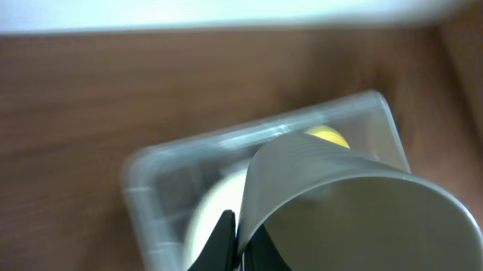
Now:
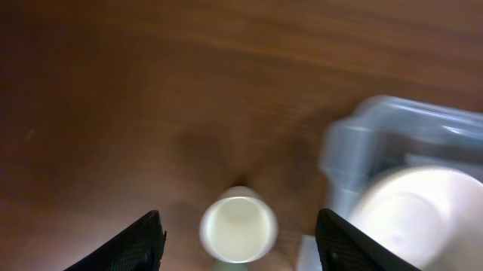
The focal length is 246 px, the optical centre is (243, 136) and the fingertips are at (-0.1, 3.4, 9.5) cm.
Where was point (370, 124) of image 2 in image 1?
[142, 181]
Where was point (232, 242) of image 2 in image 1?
out of view
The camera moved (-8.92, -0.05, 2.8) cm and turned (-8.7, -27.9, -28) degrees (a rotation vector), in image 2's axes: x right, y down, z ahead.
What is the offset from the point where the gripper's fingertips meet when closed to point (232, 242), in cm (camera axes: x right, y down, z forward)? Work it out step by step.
Same point in image 1: out of view, so can't triangulate
Depth by eye ≈ 27.9 cm
Right of the camera ≈ -1.3 cm
Down from the camera ≈ 12.2 cm
Offset = (right, down, depth) - fingertips = (-1.3, 12.2, 27.9) - (-0.1, 3.4, 9.5) = (-1.2, 8.8, 18.4) cm
Between the fingers? no
